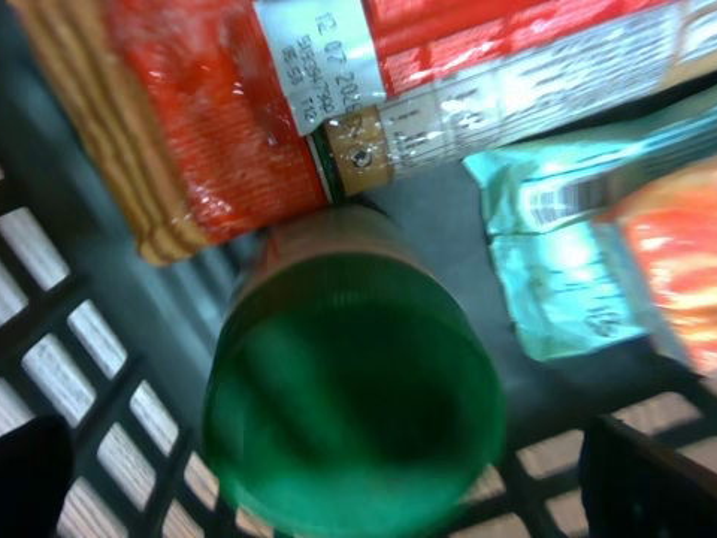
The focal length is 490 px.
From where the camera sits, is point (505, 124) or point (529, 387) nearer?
point (505, 124)

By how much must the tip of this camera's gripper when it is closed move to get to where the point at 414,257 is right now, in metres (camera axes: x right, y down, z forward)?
(0.023, -0.037, 0.025)

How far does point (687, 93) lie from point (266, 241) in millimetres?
137

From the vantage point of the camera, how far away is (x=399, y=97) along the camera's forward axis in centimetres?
12.7

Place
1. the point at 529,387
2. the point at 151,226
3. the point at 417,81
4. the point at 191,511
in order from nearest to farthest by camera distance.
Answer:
1. the point at 417,81
2. the point at 151,226
3. the point at 191,511
4. the point at 529,387

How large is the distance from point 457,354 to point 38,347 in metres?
0.116

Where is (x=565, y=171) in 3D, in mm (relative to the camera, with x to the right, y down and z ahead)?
(64, -30, 156)

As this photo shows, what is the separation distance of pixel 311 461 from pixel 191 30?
4.25 inches

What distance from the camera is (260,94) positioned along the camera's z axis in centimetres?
12.5

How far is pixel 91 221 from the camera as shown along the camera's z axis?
0.522 feet

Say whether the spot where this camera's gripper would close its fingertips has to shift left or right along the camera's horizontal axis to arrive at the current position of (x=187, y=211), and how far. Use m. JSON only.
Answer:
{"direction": "left", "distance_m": 0.040}

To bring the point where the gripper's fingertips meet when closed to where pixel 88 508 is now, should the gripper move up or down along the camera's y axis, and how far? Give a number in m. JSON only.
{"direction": "down", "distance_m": 0.034}

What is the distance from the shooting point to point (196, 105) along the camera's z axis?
126 mm

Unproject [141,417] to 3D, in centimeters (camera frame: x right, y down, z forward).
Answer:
(-7.5, 5.1, 16.0)

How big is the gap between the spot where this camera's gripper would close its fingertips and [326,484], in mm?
10

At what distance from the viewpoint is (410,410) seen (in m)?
0.094

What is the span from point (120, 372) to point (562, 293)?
0.501 feet

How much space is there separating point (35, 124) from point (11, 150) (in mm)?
12

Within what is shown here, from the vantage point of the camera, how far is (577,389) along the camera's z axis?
7.80 inches

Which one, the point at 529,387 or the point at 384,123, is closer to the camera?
the point at 384,123

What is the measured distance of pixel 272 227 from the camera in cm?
14.7

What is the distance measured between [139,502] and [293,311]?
0.103 m

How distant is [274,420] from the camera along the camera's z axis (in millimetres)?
93

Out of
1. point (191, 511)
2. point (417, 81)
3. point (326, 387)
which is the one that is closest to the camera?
point (326, 387)

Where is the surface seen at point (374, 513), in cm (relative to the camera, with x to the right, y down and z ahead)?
(0.3, 5.1, 10.1)

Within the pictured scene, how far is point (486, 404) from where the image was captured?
98 mm

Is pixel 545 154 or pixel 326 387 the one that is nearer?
pixel 326 387
